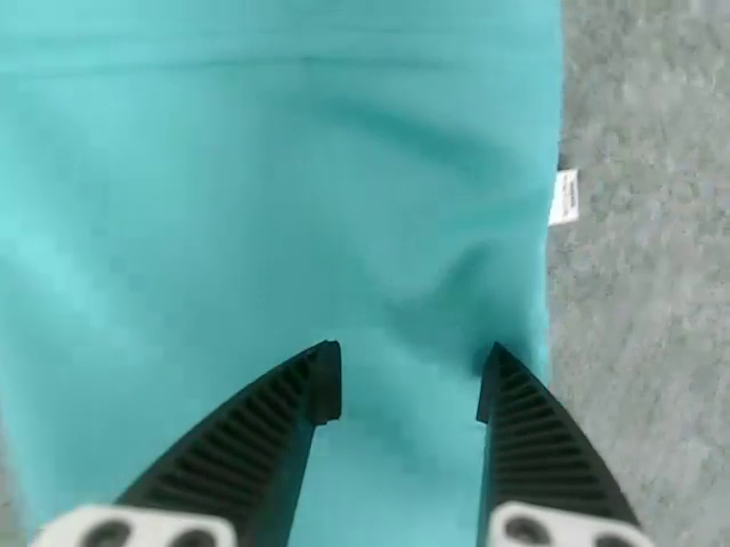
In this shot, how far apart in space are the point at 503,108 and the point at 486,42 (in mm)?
18

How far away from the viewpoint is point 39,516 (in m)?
0.150

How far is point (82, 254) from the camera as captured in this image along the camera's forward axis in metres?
0.136

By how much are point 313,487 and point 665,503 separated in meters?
0.112

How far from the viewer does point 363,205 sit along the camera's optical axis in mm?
135

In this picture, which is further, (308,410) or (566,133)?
(566,133)

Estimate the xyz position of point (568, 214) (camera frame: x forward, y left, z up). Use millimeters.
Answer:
(150, -56, 17)

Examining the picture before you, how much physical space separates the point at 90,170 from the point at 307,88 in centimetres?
6.2

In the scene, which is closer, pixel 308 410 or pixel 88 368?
pixel 308 410

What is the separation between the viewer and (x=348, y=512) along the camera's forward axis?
14.5cm

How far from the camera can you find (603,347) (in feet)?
0.510

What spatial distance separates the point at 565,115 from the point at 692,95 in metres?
0.039

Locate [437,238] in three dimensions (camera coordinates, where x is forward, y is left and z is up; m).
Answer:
(0.136, -0.016, 0.009)

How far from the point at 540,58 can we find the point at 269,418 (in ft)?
0.385

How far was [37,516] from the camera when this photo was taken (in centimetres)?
15.0

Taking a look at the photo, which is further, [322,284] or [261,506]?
[322,284]

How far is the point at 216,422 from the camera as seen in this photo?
98mm

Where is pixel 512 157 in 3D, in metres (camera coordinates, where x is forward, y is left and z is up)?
(0.135, -0.036, 0.031)

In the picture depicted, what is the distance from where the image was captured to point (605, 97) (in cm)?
14.7

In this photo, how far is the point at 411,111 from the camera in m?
0.132

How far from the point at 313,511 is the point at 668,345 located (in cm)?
11.6

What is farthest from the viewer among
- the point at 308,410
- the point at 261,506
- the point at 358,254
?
the point at 358,254

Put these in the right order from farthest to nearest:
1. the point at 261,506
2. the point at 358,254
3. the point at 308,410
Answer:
the point at 358,254
the point at 308,410
the point at 261,506
